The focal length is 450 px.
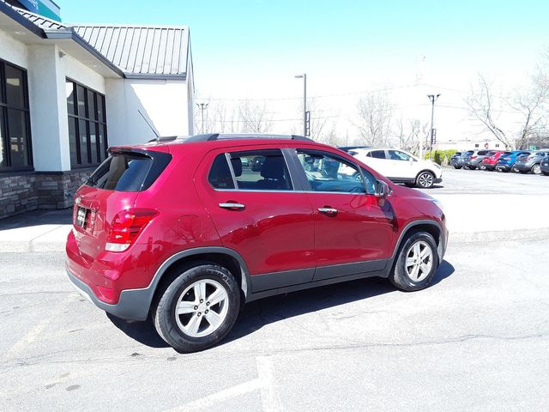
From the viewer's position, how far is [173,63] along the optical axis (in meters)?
16.4

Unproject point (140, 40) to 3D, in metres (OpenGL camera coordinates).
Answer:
(-5.20, 6.40, -17.39)

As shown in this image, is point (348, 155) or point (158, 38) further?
point (158, 38)

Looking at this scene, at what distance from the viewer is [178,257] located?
3.55m

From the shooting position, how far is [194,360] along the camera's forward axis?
3.60 meters

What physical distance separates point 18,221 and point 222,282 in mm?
6991

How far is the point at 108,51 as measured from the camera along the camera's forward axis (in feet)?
55.2

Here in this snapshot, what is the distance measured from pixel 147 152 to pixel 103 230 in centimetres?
75

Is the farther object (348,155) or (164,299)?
(348,155)

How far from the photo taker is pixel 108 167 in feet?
13.5

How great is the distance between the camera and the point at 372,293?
5.23 meters

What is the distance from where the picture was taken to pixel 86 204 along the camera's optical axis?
12.7ft

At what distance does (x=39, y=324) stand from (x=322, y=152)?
10.6 ft

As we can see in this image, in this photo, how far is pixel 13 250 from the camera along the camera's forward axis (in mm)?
7113

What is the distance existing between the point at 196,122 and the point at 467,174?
23.3 metres

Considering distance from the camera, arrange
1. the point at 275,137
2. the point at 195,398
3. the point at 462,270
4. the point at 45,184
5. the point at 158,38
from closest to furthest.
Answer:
the point at 195,398
the point at 275,137
the point at 462,270
the point at 45,184
the point at 158,38

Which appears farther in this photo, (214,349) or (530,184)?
(530,184)

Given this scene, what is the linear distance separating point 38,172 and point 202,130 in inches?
1229

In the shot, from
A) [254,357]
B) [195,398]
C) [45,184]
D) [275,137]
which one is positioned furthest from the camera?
[45,184]

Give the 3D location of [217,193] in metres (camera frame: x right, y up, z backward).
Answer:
(-0.48, 0.10, -3.78)

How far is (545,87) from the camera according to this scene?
1743 inches

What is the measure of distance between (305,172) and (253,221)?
0.84 m

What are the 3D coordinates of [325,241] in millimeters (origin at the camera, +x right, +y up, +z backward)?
(495, -345, -4348)
